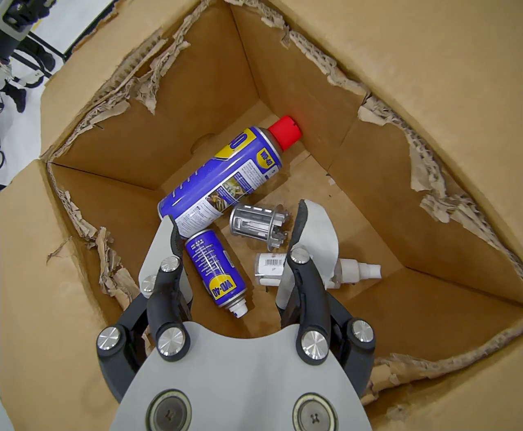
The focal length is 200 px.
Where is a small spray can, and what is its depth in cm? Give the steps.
Location: (217, 268)
Opposite edges: (195, 235), (243, 315)
Apparent size = sqrt((243 - 195)^2 + (315 - 235)^2) = 93 px
Real size: about 11.6 cm
Depth = focal length * real size / apparent size = 200 * 11.6 / 93 = 24.9 cm
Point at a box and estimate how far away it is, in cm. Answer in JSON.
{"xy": [287, 82], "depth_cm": 17.3}
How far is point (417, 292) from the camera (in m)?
0.173
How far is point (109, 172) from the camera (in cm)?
23.8
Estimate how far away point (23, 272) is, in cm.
16.5
